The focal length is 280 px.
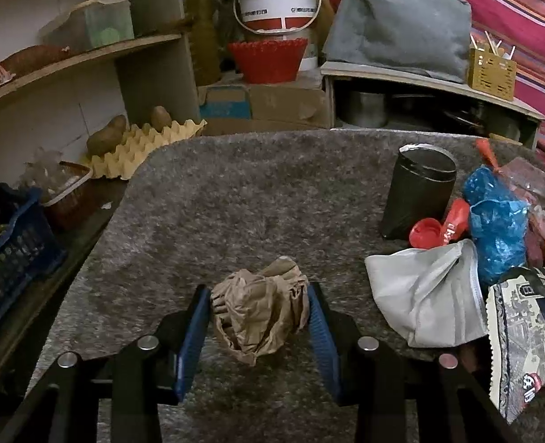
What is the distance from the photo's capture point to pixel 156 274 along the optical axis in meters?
0.217

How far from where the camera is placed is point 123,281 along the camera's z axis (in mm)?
211

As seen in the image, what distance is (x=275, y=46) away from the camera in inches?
24.93

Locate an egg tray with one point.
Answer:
(150, 143)

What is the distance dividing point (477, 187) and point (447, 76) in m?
0.720

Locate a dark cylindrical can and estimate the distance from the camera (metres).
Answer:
(418, 192), 0.202 metres

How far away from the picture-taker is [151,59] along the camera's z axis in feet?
2.051

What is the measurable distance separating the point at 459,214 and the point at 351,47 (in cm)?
83.1

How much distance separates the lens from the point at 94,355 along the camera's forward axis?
155 mm

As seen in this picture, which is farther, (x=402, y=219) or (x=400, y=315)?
(x=402, y=219)

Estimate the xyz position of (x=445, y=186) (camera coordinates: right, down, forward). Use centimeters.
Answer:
(14.1, -2.8, 19.4)

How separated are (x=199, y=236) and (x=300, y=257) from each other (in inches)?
3.76

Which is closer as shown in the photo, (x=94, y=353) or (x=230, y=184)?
(x=94, y=353)

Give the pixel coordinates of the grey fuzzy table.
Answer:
(248,189)

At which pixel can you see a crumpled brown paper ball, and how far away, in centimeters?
(257, 313), 10.8 centimeters

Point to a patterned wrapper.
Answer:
(529,332)

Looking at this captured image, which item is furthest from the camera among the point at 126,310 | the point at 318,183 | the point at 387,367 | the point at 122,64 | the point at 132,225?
the point at 122,64

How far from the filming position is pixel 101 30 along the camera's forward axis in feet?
1.277

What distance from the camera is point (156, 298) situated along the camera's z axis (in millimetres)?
198

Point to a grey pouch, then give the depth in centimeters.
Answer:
(428, 291), 15.7 centimeters

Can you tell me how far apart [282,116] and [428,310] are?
2.038ft

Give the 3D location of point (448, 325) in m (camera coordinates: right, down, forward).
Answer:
(0.109, 0.063, 0.137)

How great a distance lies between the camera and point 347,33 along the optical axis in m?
0.756
